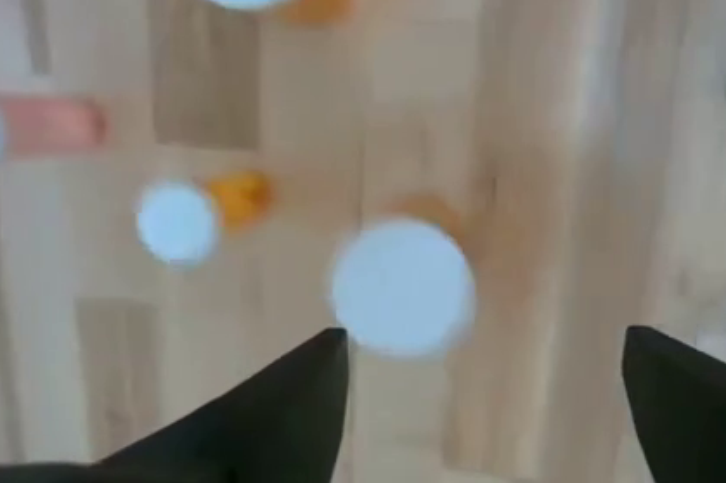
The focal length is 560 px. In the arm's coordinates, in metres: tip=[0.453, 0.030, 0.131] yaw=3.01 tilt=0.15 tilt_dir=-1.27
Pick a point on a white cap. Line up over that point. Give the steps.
White cap: pixel (402, 281)
Spot straight below the gripper: (469, 262)
Gap right in the image ≈ -0.021 m
Gap up in the image ≈ -0.007 m
Image right, in the arm's axes = (cos(yaw), sin(yaw)) = (cos(3.01), sin(3.01)) = (-0.991, 0.131)
Image up, in the arm's axes = (-sin(yaw), cos(yaw)) = (-0.131, -0.991)
Move = gap right × image right + gap up × image up = -0.021 × (-0.991, 0.131) + (-0.007) × (-0.131, -0.991) = (0.022, 0.004) m
Goal = tip + move = (0.453, 0.030) + (0.022, 0.004) = (0.475, 0.034) m
Length of the move = √(0.022² + 0.004²) = 0.022 m
Already lined up (within 0.02 m)? 0.022 ≥ 0.02, so no
